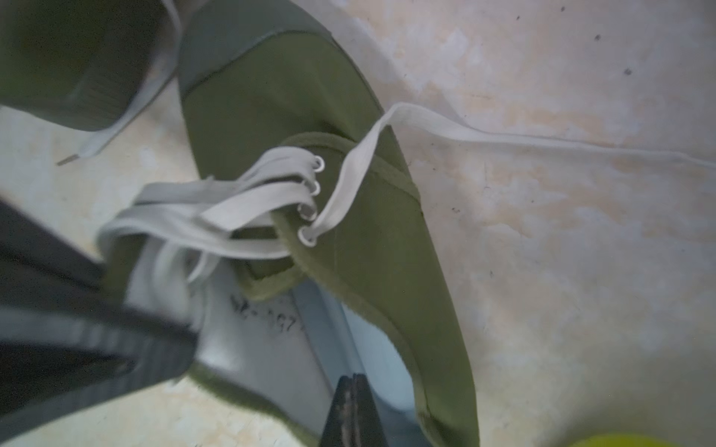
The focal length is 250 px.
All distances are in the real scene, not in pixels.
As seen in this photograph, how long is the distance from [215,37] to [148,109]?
0.310 feet

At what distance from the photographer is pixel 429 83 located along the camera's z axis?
0.148 meters

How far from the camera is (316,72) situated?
0.117m

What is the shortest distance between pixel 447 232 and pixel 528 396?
10.2cm

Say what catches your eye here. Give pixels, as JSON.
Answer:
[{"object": "pale blue insole", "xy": [373, 349]}]

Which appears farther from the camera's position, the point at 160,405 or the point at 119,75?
the point at 160,405

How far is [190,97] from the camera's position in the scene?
0.442 ft

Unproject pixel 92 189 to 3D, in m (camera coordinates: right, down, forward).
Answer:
(-0.206, -0.034, 0.197)

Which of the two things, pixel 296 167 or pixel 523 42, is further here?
pixel 523 42

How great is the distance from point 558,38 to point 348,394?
0.633 feet

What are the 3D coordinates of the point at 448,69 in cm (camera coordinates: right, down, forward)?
(5.5, -9.0, 14.6)

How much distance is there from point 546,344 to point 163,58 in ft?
0.989

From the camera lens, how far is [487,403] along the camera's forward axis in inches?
6.00

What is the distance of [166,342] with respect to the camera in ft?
0.233

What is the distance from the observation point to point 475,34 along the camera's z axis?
0.142 meters

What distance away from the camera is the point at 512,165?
0.143 m

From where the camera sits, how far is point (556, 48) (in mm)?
136
